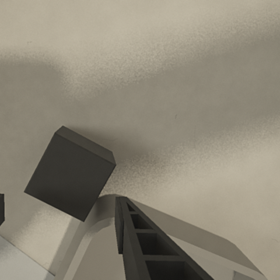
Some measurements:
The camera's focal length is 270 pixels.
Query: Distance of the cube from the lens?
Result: 0.161 m
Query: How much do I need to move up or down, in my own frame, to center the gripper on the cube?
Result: 0.015 m up
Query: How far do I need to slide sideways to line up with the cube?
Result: 0.005 m right
